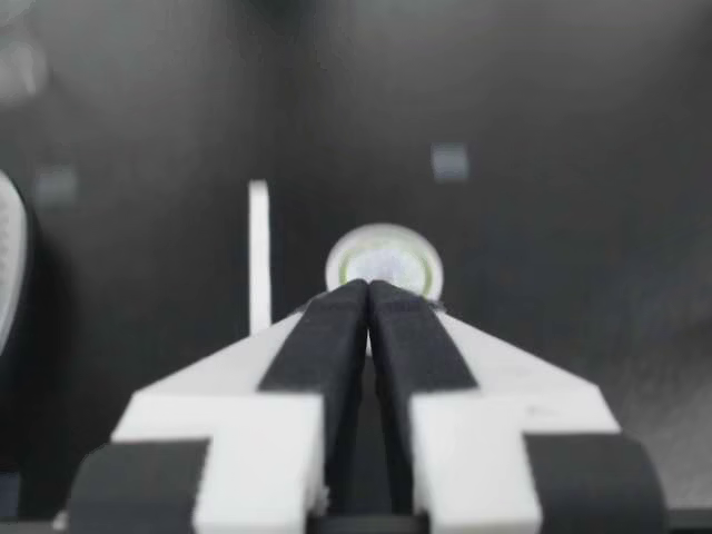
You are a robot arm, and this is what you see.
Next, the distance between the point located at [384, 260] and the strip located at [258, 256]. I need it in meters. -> 0.062
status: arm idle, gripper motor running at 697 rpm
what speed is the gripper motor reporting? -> the gripper motor is reporting 697 rpm.
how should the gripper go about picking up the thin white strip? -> close the fingers gently across its narrow width, near the middle, so it doesn't bend or slip.
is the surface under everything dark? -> yes, it's a dark, nearly black surface.
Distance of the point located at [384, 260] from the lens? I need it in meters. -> 0.350
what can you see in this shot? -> gripper fingers, a round white object with a green ring, a white strip, a small pale square, and part of a rounded object at the left edge
